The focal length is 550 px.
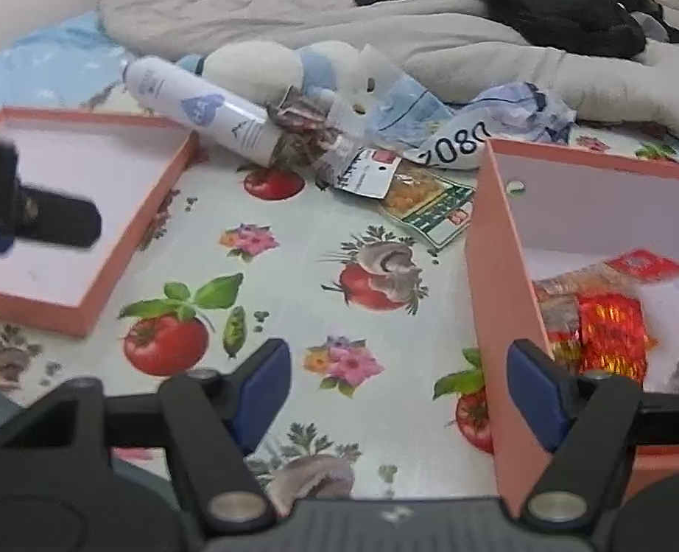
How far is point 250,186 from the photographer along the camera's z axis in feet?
1.96

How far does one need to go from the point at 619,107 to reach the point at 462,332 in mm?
551

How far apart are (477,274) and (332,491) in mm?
232

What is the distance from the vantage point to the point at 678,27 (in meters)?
1.35

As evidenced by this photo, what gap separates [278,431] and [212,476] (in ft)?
1.00

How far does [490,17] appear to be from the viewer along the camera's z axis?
964 millimetres

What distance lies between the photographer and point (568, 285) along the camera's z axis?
16.42 inches

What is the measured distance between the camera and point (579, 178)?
0.48 meters

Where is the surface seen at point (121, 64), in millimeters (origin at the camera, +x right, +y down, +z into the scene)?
(-398, -364, 871)

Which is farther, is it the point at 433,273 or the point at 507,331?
the point at 433,273

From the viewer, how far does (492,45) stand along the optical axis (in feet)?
2.59

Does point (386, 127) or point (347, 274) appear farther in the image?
point (386, 127)

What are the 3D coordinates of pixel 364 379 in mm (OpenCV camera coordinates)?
(18, 77, 402)

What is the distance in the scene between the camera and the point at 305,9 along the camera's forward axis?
99.8 centimetres

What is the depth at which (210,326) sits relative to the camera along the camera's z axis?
43.4cm

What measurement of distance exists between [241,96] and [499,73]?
0.41 meters

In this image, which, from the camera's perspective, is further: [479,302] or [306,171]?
[306,171]
